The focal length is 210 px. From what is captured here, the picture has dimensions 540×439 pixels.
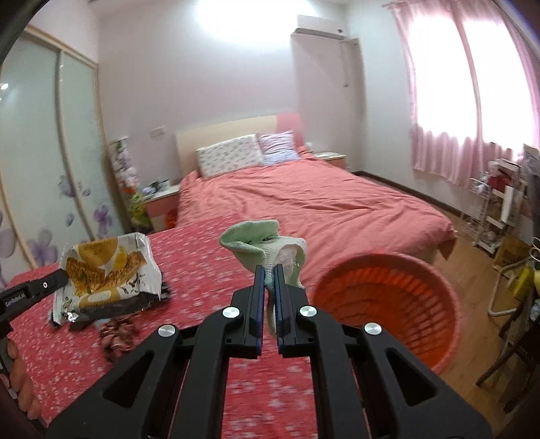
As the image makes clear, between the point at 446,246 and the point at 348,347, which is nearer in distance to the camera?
the point at 348,347

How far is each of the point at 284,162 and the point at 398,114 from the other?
5.311 feet

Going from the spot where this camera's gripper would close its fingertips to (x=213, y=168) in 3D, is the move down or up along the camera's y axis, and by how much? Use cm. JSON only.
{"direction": "up", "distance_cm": 55.2}

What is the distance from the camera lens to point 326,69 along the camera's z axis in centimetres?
219.4

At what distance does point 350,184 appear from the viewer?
1.394m

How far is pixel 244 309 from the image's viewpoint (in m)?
0.082

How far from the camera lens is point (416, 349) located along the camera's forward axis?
0.899 ft

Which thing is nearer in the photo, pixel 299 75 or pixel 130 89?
pixel 130 89

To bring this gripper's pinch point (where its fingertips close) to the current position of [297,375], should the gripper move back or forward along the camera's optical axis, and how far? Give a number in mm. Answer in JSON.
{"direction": "forward", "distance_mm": 54}

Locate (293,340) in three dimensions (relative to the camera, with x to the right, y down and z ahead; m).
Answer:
(0.008, 0.043, 0.066)

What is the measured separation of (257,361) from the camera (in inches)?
8.08

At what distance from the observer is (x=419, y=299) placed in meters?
0.307

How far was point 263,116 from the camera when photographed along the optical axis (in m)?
2.218

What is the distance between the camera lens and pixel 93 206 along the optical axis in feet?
4.472

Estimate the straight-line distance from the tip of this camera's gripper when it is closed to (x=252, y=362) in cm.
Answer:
15.3

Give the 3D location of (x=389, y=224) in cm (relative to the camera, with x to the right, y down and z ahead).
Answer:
(56.3, 1.8, 87.1)

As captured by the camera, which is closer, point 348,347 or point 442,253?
point 348,347

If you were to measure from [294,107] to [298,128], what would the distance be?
11.27 inches

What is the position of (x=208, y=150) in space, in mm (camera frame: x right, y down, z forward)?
(-634, -711, 1985)

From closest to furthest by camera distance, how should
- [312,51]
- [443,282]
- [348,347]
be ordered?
[348,347] → [443,282] → [312,51]

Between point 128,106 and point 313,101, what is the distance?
2.240m

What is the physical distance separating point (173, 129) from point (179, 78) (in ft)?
1.967

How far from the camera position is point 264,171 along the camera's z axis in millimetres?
1961

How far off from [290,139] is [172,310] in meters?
2.289

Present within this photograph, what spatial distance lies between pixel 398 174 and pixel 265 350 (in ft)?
9.250

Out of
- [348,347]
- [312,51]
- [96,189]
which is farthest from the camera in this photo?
[312,51]

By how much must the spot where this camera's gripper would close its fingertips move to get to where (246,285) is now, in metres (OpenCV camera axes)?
(-0.041, 0.070, 0.198)
